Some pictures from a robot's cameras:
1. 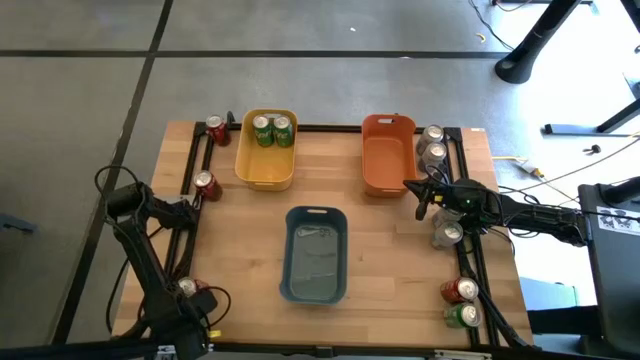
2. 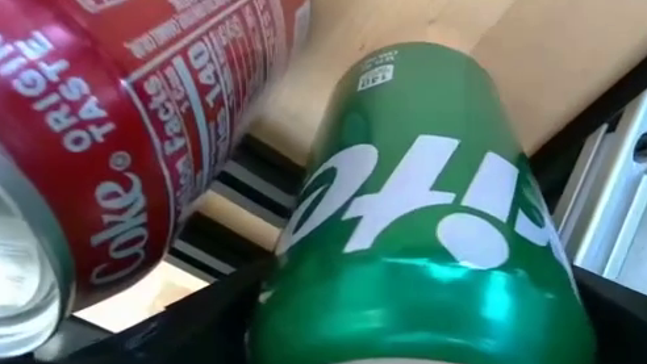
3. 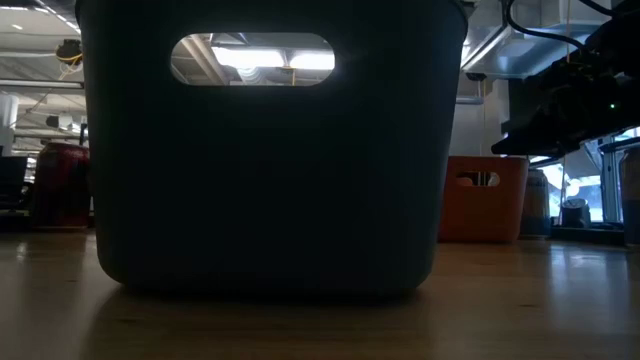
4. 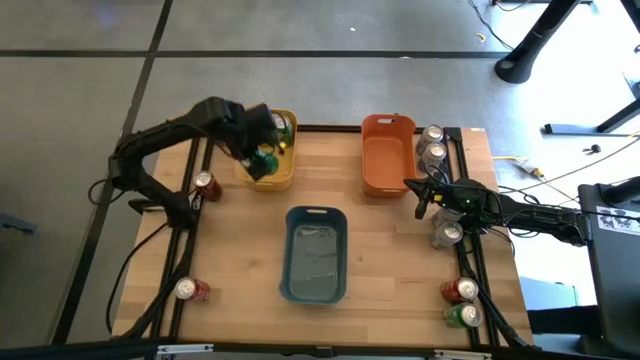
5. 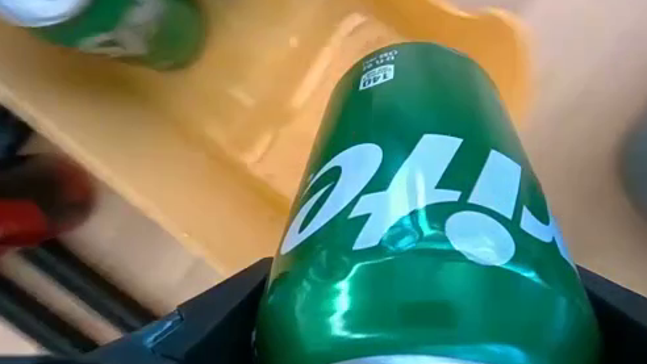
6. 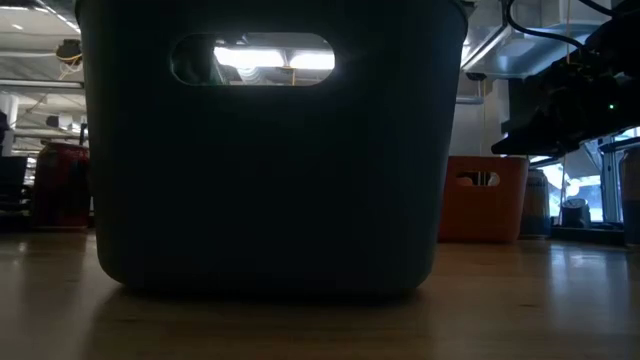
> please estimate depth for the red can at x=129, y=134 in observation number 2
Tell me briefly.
Around 57 millimetres.
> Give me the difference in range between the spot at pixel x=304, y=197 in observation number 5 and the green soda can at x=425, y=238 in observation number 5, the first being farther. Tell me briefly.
Around 26 millimetres deeper.
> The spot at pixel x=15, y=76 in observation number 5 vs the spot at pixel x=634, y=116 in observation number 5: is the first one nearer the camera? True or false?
True.
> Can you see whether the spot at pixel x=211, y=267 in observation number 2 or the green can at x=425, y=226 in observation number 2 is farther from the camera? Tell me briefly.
The spot at pixel x=211, y=267 in observation number 2 lies farther out.
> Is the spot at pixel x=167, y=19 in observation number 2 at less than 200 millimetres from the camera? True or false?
True.
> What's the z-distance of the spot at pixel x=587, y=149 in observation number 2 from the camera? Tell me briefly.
149 millimetres or so.
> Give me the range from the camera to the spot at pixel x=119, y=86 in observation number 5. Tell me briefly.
Somewhere near 320 millimetres.
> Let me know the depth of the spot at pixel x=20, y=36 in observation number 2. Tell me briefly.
I'd estimate 49 millimetres.
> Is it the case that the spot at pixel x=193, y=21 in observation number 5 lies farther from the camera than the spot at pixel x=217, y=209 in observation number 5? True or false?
True.
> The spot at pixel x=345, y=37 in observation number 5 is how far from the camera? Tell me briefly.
312 millimetres from the camera.
